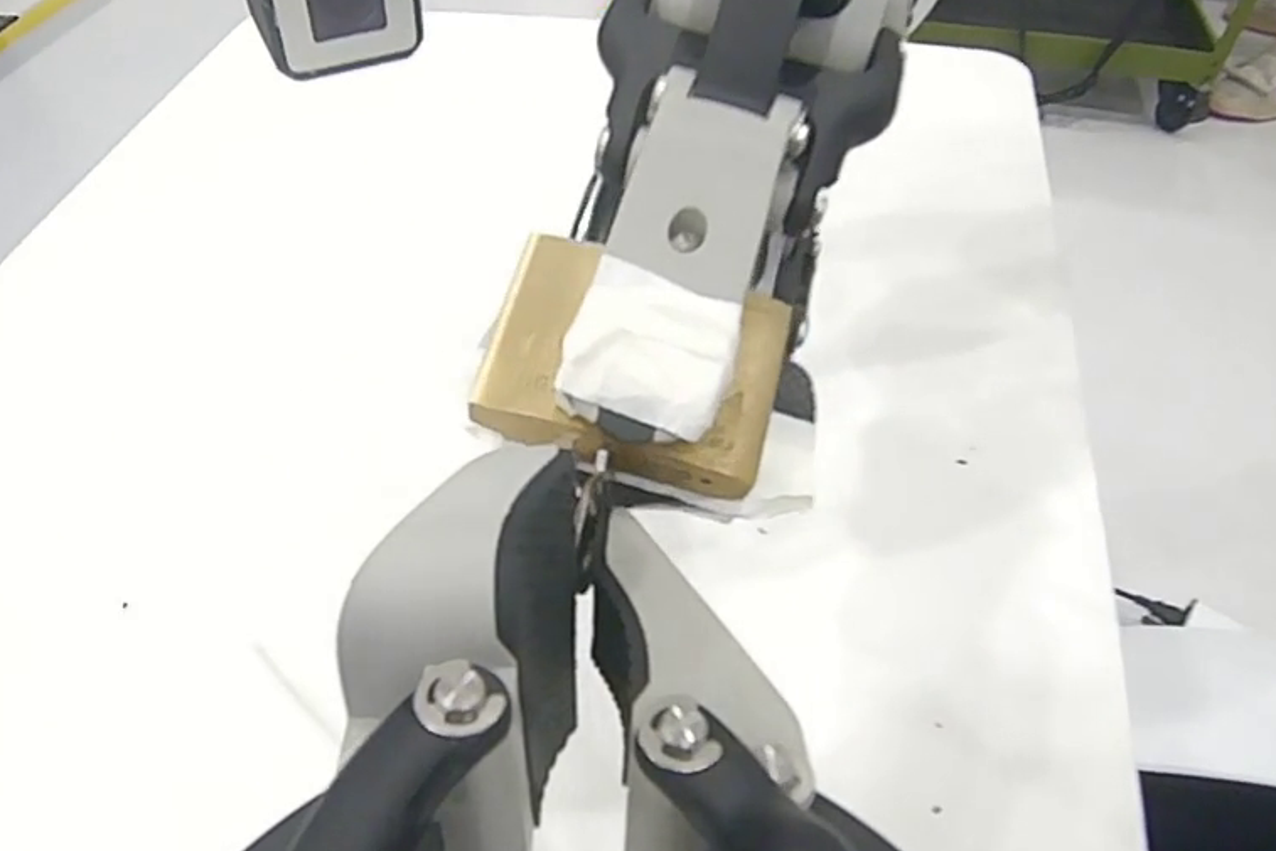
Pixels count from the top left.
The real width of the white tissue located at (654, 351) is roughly 2.3 centimeters.
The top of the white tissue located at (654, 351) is 20.7 centimeters above the table.
